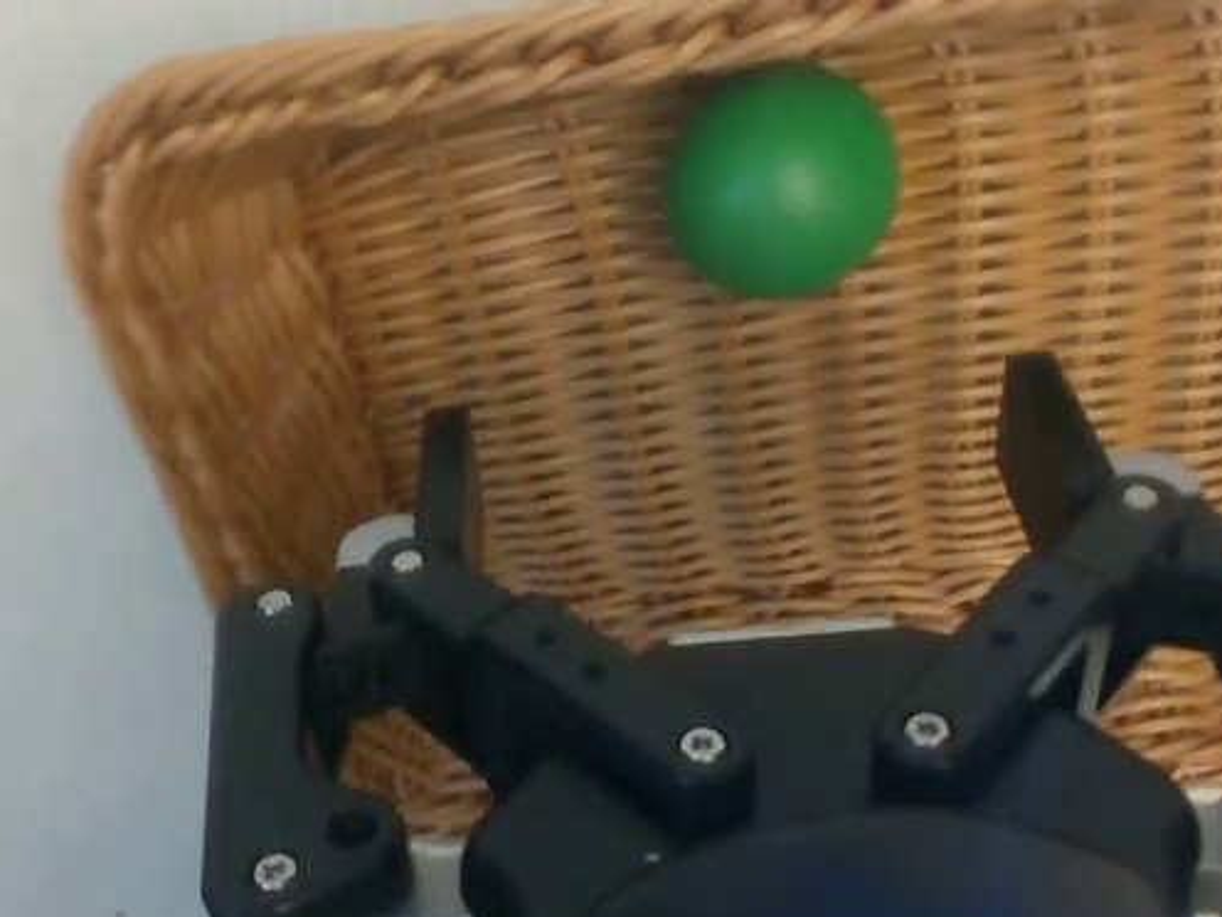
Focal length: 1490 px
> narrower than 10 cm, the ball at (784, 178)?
yep
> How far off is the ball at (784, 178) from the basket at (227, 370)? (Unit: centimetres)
approximately 11.5 cm
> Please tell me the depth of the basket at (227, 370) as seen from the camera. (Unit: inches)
approximately 11.9 in
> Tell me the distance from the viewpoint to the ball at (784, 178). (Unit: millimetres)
approximately 270 mm
